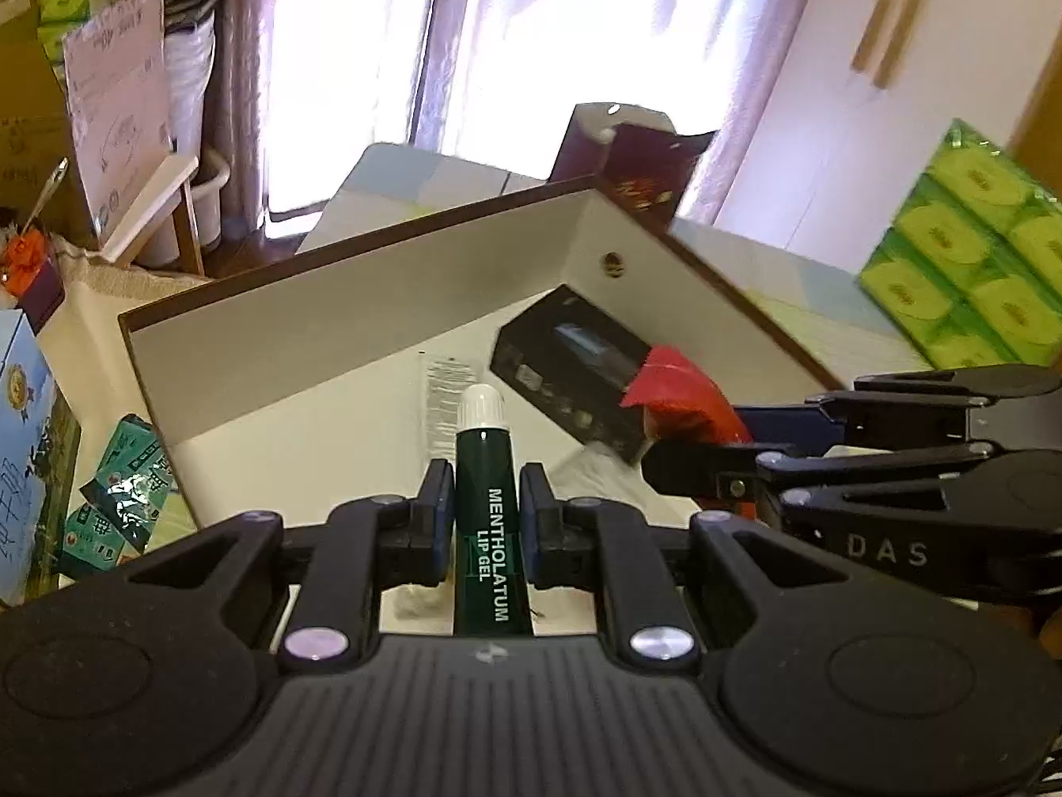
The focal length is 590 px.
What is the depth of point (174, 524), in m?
0.296
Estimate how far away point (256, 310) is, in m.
0.304
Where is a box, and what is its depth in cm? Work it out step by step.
Position in the image: (563, 351)
Opposite edges: (550, 417), (619, 324)
Span in the image = sqrt((619 - 550)^2 + (417 - 324)^2) = 116 px
Physical span: about 8.5 cm
Depth = focal length * physical span / span in the image = 590 * 8.5 / 116 = 43.2 cm
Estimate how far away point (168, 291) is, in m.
0.769
